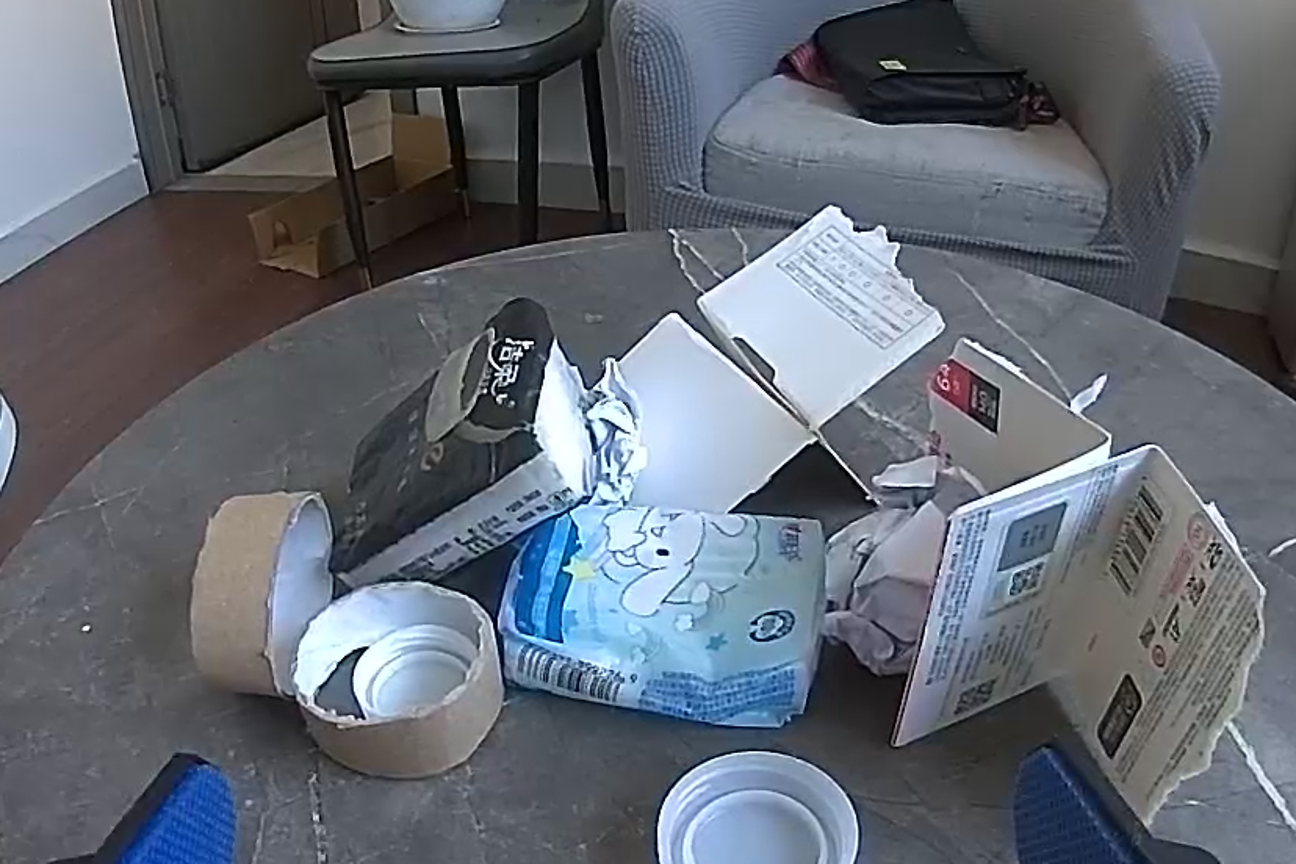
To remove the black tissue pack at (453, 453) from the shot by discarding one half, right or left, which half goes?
Left.
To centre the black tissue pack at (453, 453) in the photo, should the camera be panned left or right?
Left.
